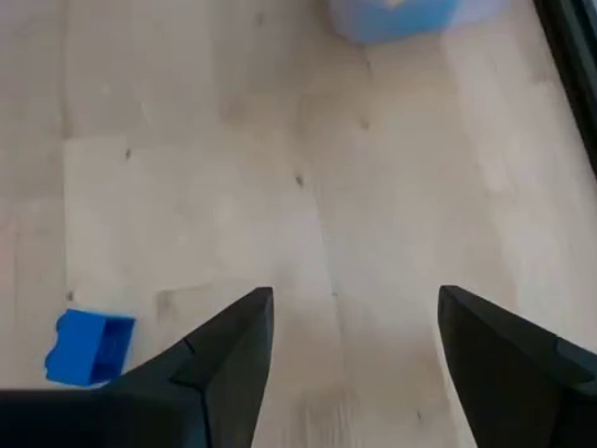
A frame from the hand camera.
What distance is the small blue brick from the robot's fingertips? 138mm
